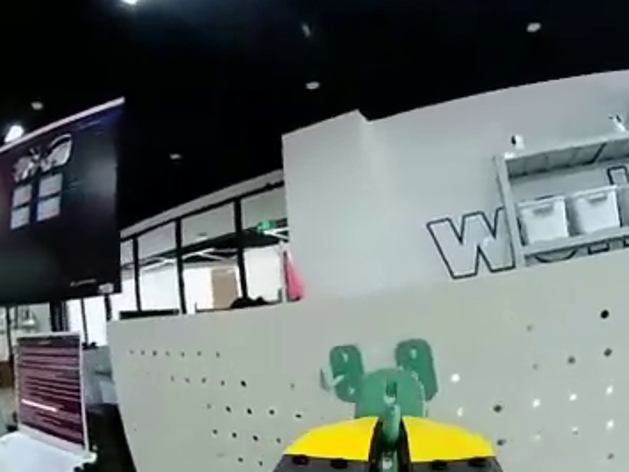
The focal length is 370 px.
- the green hook assembly at (388, 384) vs the spot at pixel (323, 213) farther: the spot at pixel (323, 213)
- viewer distance to the spot at pixel (330, 275): 9.4 feet
- closest to lens, the spot at pixel (116, 352) or the spot at pixel (353, 164): the spot at pixel (116, 352)
- the spot at pixel (291, 190) compared to the spot at pixel (271, 4), nearer: the spot at pixel (271, 4)
- measured depth of the spot at pixel (293, 236): 10.0 feet
